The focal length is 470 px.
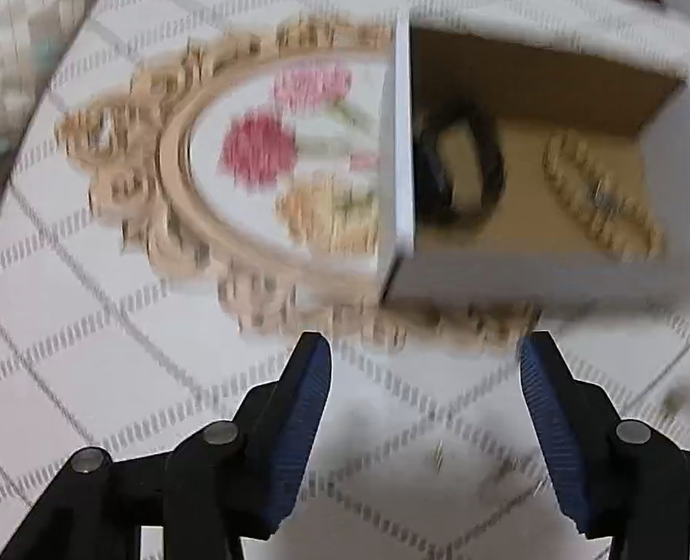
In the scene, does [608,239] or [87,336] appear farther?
[608,239]

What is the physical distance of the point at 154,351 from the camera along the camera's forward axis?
0.21 m

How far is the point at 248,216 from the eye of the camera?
0.764ft

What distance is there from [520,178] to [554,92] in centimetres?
5.4

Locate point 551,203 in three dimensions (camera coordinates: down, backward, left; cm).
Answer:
(-4.1, -24.2, -11.5)

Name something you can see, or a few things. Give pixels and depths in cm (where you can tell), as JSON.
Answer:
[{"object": "gold bead bracelet", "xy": [603, 190]}, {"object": "black bracelet", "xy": [458, 174]}, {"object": "ornate gold-framed floral tray", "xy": [236, 159], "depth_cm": 24.2}, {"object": "white open box", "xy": [542, 281], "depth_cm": 18.7}]

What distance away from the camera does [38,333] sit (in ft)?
0.68

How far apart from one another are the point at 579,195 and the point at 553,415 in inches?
7.73

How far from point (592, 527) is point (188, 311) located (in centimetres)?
19.3

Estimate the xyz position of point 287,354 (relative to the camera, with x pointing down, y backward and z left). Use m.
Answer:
(0.034, -0.213, 0.027)

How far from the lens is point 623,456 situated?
0.07 metres

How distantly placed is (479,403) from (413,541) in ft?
0.24

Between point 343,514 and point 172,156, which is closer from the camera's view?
point 343,514

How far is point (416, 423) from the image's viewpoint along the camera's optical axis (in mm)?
205

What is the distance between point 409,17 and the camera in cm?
19.2

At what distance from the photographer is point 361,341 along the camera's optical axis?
217mm

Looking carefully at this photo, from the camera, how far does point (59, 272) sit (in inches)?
8.53
